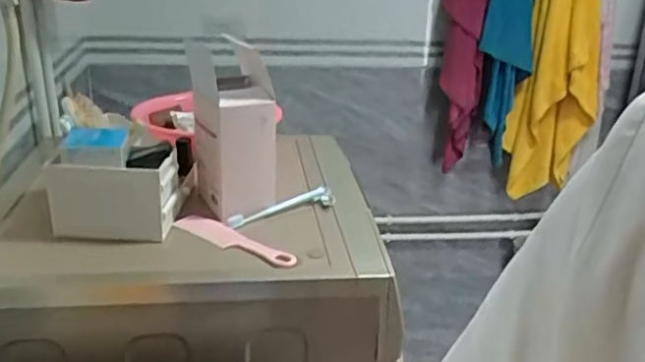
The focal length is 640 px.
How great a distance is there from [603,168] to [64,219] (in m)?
0.776

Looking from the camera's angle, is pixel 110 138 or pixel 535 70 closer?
pixel 110 138

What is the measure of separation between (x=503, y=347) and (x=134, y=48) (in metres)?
1.675

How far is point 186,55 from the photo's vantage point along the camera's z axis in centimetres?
190.3

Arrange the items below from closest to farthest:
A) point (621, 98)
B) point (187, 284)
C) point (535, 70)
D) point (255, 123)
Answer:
1. point (187, 284)
2. point (255, 123)
3. point (535, 70)
4. point (621, 98)

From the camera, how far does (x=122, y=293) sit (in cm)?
81.4

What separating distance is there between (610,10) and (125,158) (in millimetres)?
1980

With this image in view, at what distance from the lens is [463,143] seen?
242.9 cm

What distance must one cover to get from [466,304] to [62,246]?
1936mm

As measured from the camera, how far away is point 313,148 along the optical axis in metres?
1.458

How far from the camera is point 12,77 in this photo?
124.0 centimetres

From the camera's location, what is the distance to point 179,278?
82.8cm

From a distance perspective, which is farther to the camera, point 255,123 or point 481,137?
point 481,137

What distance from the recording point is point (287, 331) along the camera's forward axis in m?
0.898

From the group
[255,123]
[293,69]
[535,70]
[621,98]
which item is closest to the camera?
[255,123]

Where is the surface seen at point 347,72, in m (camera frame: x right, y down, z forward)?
(0.085, -0.368, 2.165)

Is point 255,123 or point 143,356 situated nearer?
point 143,356

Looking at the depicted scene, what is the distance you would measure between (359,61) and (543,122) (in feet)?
2.310

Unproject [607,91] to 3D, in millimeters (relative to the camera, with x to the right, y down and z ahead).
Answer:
(1091, -341, 2449)

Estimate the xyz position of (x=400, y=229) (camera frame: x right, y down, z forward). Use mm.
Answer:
(302, 188, 2470)

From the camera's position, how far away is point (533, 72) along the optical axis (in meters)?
2.230

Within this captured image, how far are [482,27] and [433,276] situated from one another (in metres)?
0.973

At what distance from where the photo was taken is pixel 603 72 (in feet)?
7.635
